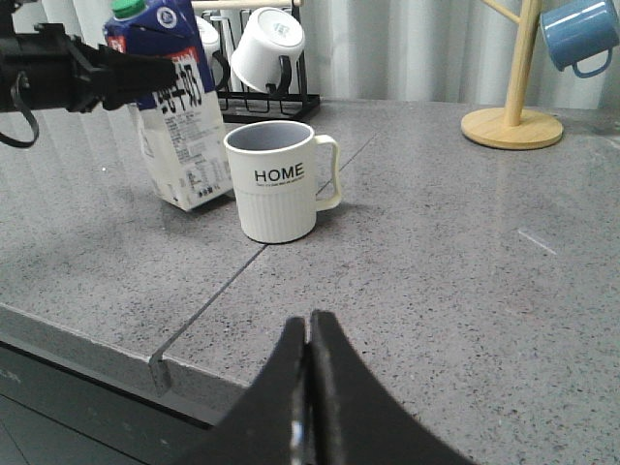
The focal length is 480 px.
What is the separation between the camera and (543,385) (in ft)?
0.96

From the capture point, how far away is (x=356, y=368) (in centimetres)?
8.7

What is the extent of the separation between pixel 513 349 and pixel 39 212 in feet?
1.70

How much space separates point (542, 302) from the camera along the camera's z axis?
357 mm

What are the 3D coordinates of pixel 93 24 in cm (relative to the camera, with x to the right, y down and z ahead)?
(-46.0, -42.4, 103.7)

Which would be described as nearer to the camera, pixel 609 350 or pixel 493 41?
pixel 609 350

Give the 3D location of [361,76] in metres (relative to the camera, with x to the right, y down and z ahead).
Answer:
(0.097, -0.257, 0.847)

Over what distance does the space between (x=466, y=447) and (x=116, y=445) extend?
32.1 cm

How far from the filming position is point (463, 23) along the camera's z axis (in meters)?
0.75

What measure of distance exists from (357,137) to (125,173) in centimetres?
32.6

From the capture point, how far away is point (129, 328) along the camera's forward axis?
369mm

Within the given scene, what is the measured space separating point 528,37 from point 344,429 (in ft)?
2.04

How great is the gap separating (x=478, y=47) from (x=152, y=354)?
26.09 inches

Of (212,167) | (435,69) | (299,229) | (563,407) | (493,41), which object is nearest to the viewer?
(563,407)

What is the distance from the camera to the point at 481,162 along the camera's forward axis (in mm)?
580

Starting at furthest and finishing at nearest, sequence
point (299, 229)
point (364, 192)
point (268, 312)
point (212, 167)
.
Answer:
point (364, 192), point (212, 167), point (299, 229), point (268, 312)

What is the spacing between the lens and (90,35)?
3.467 feet

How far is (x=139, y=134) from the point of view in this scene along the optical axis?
0.49m

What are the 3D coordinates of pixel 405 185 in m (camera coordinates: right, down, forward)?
(0.112, -0.041, 0.543)

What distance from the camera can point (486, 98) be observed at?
30.32 inches

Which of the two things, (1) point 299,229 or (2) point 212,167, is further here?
(2) point 212,167

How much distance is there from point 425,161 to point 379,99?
0.30 meters

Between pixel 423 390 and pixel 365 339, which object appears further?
pixel 365 339
